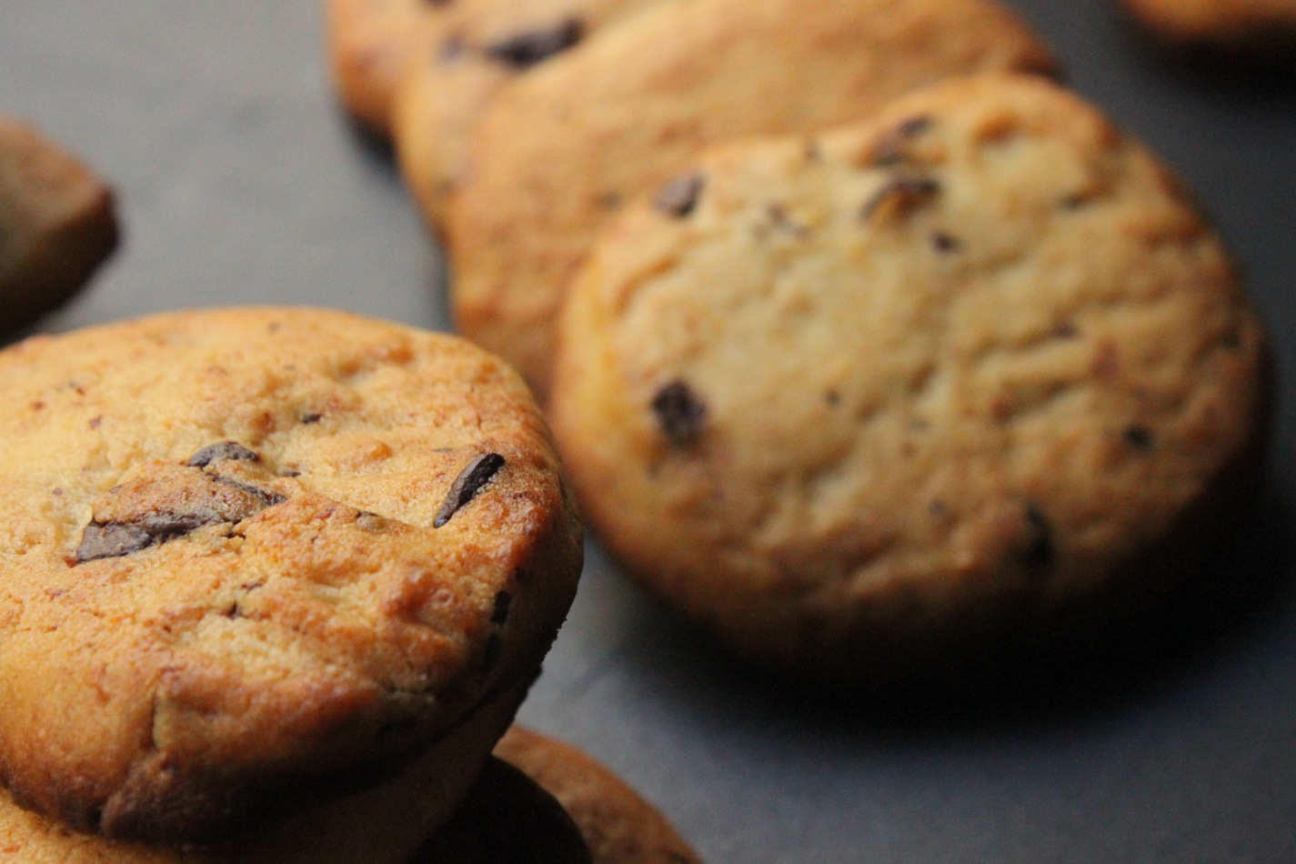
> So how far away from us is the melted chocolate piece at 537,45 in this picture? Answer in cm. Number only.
24
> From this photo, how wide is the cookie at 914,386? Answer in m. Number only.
0.06
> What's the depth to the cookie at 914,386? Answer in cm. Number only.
20
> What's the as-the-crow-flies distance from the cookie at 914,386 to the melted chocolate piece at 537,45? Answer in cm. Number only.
6
